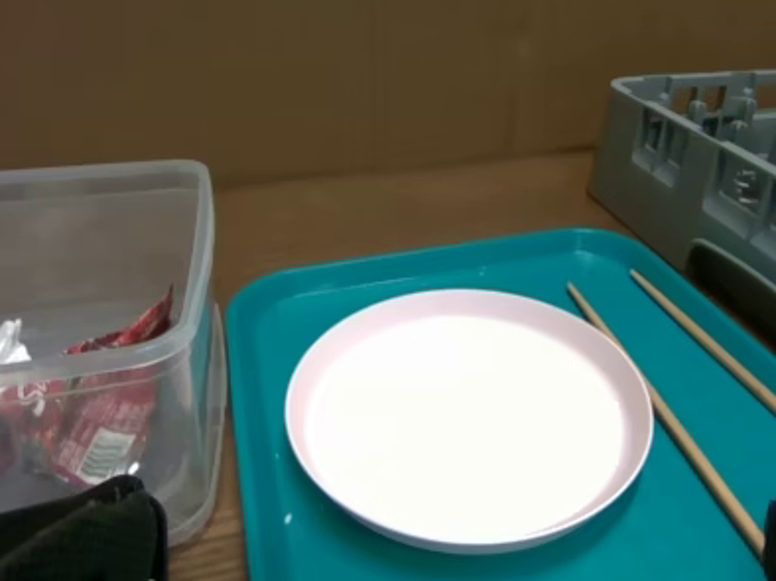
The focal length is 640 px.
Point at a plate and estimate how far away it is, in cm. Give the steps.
Location: (471, 418)
Edges: (286, 421), (652, 421)
Size in the image = 652 - 286 = 366 px
True size ≈ 18.4 cm
Depth = focal length * true size / size in the image = 640 * 18.4 / 366 = 32.2 cm
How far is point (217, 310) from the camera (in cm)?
41.8
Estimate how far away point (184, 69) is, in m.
0.528
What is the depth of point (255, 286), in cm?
41.9
